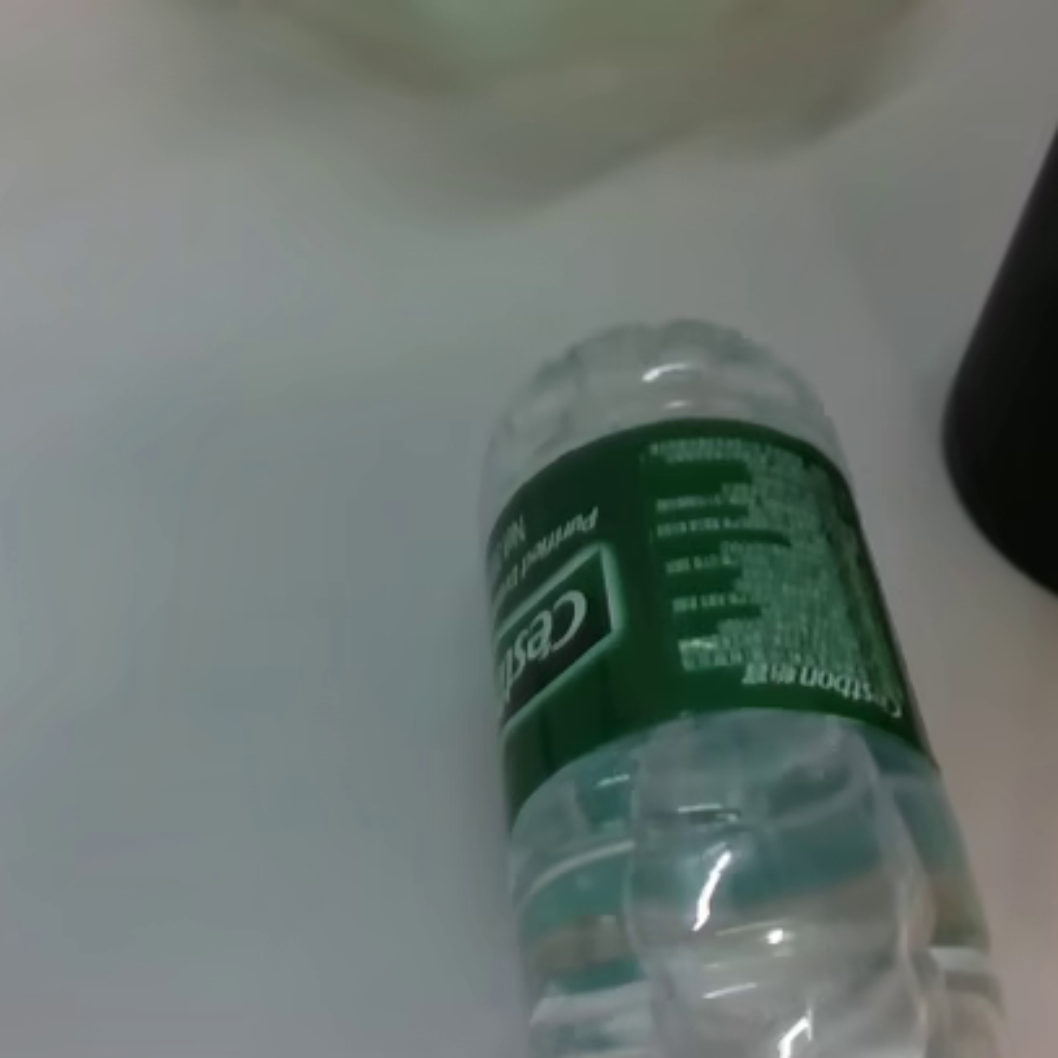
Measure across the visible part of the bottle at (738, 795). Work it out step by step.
Real size ~ 5.8 cm
Opposite edges: (512, 827), (935, 769)
Apparent size = sqrt((935 - 512)**2 + (827 - 769)**2) = 427 px
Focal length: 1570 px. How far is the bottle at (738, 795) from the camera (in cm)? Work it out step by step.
Distance from the camera = focal length * real size / apparent size = 1570 * 5.8 / 427 = 21.3 cm
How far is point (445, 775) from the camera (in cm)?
26.8
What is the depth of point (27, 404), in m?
0.311
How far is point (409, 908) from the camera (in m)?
0.257
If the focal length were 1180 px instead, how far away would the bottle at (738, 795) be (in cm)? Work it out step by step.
Distance from the camera = focal length * real size / apparent size = 1180 * 5.8 / 427 = 16.0 cm
